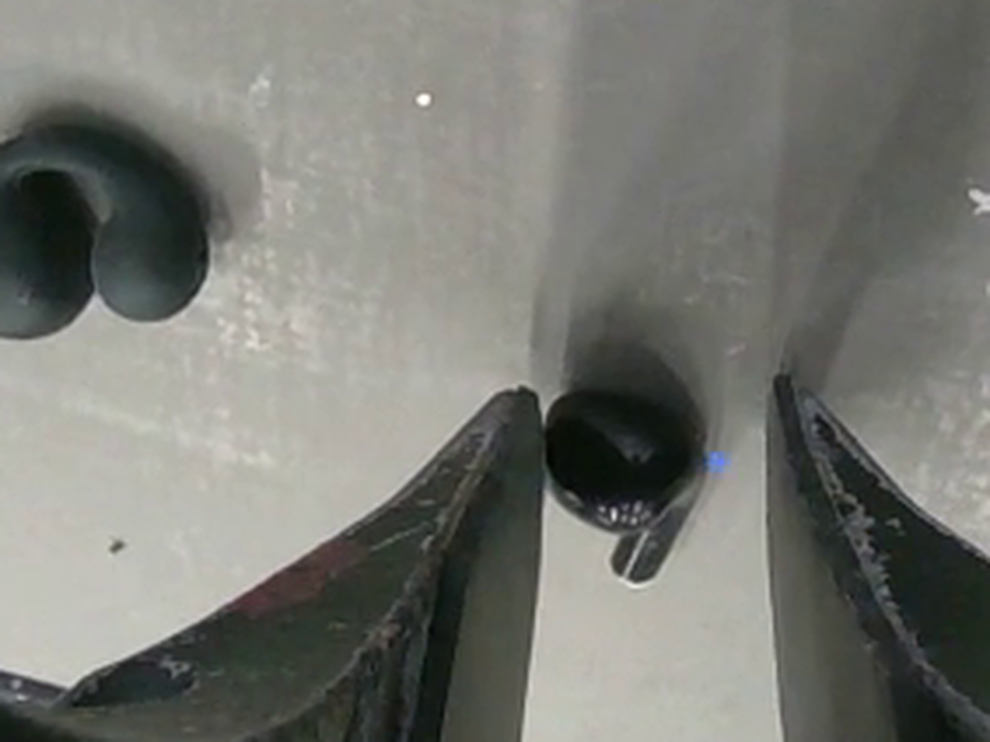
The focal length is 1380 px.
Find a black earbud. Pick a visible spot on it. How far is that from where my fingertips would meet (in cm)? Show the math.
Where the fingertips would meet: pixel (654, 425), depth ≈ 14.9 cm
Black earbud: pixel (71, 211), depth ≈ 14.7 cm
Ahead = object depth - fingertip depth = 14.7 - 14.9 = -0.2 cm
Right of the fingertips ≈ -6.3 cm
Down from the fingertips ≈ -2.3 cm
Total distance = √(ahead² + right² + down²) = √((-0.2)² + (-6.3)² + (-2.3)²) = 6.7 cm
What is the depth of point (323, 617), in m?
0.086
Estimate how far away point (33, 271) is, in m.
0.144
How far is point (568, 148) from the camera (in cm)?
13.5
